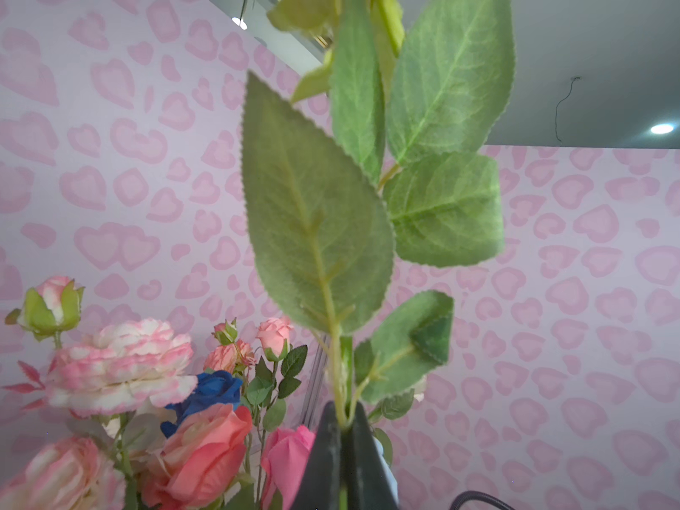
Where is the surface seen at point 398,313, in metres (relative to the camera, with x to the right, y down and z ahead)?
(0.019, 0.018, 0.095)

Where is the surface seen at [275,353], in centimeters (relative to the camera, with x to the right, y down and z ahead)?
(-9.8, 14.1, 43.5)

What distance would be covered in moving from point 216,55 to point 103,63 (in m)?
0.189

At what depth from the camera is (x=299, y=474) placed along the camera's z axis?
186 millimetres

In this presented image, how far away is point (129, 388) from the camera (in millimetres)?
166

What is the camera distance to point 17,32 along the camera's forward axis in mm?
368

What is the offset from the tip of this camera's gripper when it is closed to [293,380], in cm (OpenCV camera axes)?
(-7.1, 12.8, 34.3)

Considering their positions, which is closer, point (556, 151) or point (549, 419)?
point (549, 419)

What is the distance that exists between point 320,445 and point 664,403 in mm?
773

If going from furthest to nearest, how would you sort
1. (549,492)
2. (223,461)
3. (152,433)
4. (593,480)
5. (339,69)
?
(549,492)
(593,480)
(223,461)
(152,433)
(339,69)

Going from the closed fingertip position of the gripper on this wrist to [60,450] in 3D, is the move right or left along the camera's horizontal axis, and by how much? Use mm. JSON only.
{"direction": "left", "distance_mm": 154}

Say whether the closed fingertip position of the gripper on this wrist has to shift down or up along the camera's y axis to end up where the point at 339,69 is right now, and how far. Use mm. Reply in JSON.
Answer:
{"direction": "up", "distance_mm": 91}

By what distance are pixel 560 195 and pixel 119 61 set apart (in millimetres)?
881

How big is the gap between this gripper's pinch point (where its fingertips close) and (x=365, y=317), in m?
0.042

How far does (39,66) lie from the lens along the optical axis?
389 mm

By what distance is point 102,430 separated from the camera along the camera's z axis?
0.170m

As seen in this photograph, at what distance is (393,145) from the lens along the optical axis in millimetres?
83

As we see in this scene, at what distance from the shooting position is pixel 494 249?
0.077m

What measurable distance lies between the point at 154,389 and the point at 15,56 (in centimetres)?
48.4

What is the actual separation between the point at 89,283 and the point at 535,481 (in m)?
0.948

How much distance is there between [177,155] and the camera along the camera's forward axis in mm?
536

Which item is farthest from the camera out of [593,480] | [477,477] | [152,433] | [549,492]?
[477,477]

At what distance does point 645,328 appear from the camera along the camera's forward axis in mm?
541

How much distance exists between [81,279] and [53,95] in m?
0.258

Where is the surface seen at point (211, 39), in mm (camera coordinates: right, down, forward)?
(-240, -377, 535)

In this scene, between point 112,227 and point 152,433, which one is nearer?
point 152,433

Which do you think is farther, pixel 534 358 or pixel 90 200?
pixel 534 358
